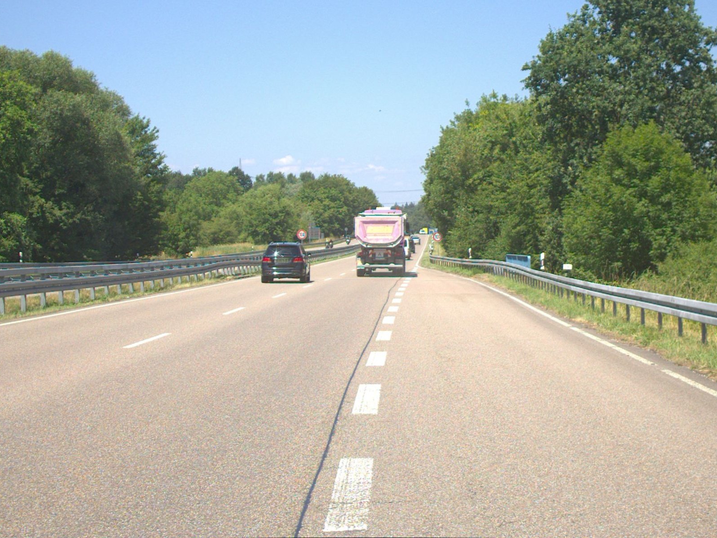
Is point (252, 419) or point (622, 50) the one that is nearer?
point (252, 419)

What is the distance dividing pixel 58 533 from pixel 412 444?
166 inches

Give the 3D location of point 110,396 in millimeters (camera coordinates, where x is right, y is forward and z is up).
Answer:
(-2513, 15528, -1287)

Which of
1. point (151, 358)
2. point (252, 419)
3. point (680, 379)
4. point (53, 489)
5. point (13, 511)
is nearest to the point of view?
point (13, 511)

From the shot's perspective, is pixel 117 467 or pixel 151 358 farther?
pixel 151 358

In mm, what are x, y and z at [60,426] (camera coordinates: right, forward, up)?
(-2519, 12982, -1320)

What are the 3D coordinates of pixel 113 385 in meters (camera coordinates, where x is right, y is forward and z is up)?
(-2.69, 16.87, -1.27)

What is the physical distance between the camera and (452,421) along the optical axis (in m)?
13.6

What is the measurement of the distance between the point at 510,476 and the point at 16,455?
3606 mm

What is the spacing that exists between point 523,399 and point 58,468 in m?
6.15

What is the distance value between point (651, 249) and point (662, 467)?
138 ft

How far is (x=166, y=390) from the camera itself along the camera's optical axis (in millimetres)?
16287

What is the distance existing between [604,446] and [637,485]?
1948mm

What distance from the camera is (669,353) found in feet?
73.6

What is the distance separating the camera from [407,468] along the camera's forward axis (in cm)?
1072

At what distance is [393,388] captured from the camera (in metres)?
16.6

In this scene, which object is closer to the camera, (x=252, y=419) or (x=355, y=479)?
(x=355, y=479)

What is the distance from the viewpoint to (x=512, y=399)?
15.5m

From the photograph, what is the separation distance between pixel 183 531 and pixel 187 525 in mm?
80

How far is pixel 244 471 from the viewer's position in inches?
411

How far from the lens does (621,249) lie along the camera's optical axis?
50.6 meters

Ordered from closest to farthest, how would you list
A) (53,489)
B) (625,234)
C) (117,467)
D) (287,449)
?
1. (53,489)
2. (117,467)
3. (287,449)
4. (625,234)

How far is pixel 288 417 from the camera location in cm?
1380
